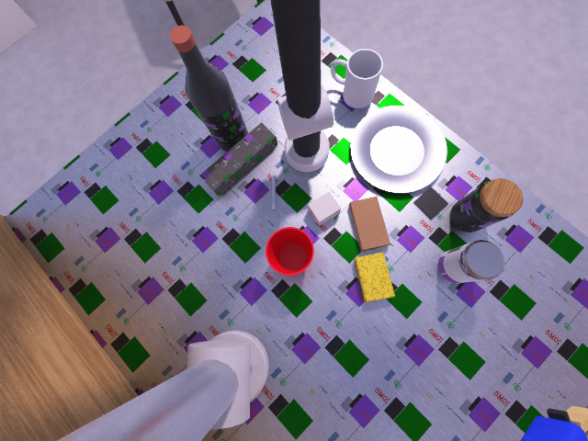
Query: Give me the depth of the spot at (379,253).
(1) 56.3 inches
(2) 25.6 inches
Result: (2)
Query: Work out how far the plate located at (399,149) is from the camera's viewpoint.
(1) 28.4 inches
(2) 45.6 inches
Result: (1)
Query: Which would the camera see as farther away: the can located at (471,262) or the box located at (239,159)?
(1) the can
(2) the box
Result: (2)
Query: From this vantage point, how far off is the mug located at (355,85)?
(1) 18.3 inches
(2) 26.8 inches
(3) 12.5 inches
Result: (2)
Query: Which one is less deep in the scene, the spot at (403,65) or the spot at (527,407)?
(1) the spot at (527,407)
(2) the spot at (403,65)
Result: (1)
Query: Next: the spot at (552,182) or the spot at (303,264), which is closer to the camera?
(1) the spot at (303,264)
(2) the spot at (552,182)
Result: (1)
